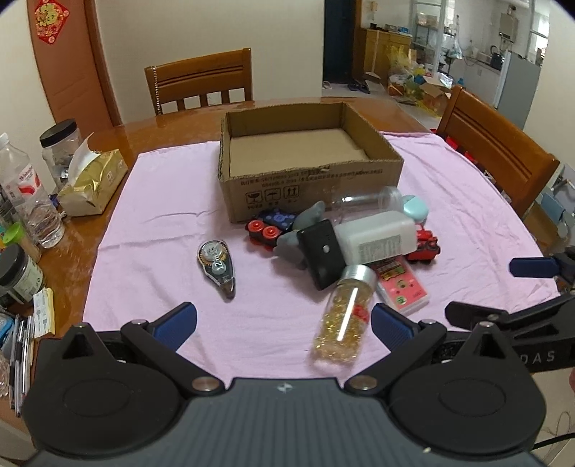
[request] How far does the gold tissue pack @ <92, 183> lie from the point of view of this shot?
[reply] 14.4 inches
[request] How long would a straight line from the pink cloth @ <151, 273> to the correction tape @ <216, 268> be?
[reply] 3.6 inches
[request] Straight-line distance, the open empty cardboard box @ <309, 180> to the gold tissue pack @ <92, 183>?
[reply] 14.3 inches
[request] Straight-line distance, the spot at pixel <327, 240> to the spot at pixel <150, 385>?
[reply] 10.0 inches
